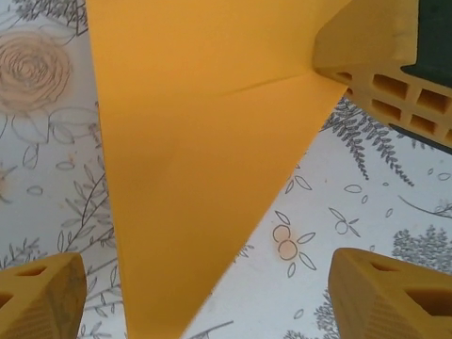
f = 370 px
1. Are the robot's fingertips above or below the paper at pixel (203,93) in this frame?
below
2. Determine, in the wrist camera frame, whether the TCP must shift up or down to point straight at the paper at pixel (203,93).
up
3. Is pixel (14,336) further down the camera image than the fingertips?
yes
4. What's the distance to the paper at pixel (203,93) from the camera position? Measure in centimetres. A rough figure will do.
12 cm
